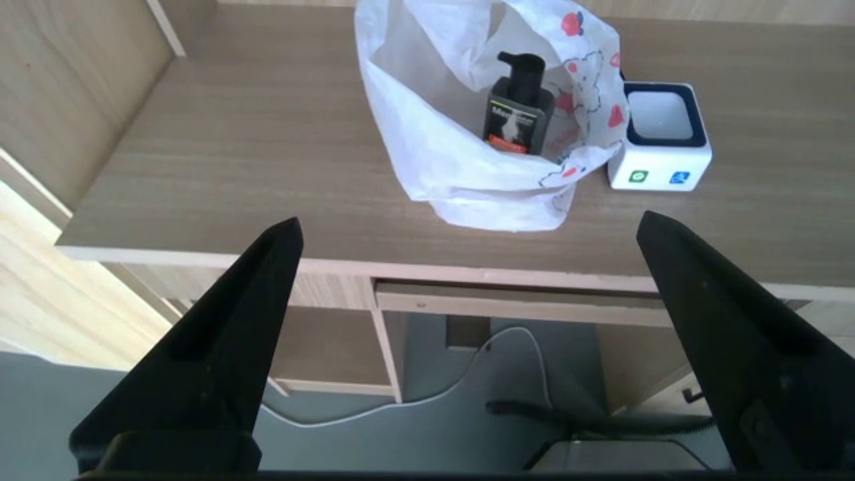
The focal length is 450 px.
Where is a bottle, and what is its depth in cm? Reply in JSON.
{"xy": [521, 104], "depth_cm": 42.7}
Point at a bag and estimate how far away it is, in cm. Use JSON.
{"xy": [432, 42], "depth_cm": 53.1}
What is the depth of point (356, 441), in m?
1.02
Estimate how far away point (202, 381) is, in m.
0.08
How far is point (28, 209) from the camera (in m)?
0.48
